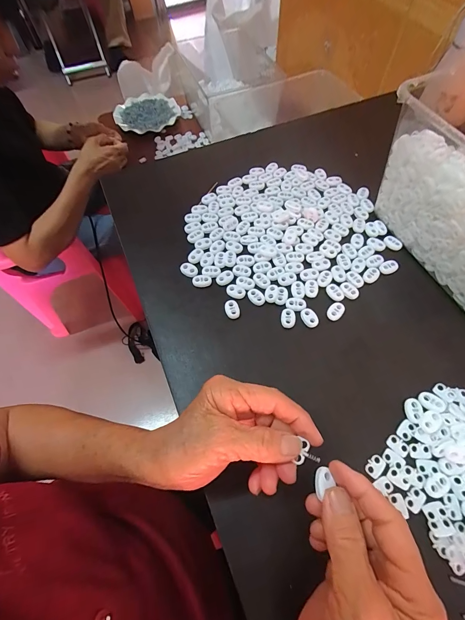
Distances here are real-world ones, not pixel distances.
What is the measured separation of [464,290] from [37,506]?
0.44 metres

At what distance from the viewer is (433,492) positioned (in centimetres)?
25.3

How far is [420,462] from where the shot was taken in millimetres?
265

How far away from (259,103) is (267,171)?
17.59 inches

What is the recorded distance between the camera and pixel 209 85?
3.015 ft

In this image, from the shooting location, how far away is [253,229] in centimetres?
39.0

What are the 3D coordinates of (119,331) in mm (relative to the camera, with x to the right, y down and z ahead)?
(-432, 80, 1151)

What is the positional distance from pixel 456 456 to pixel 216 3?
1516mm

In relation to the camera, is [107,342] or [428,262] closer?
[428,262]

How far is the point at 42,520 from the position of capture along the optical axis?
0.763ft

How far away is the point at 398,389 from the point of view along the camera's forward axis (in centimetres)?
29.7

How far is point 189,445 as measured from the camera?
205mm

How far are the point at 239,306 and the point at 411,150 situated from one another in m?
0.24

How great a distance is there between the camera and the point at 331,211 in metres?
0.40

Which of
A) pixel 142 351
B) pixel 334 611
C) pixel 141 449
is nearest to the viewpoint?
pixel 334 611

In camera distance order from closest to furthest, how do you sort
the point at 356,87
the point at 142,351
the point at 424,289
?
1. the point at 424,289
2. the point at 356,87
3. the point at 142,351

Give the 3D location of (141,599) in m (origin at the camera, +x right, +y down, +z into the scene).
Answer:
(-0.072, 0.232, 0.241)

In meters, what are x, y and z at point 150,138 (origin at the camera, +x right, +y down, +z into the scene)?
(-0.230, -0.482, 0.846)

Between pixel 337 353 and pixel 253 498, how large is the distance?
0.528ft

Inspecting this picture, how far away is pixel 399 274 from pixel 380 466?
21.1cm

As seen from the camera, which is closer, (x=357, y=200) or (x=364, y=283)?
(x=364, y=283)

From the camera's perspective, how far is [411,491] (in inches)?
10.05

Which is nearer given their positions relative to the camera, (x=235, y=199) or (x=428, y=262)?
(x=428, y=262)
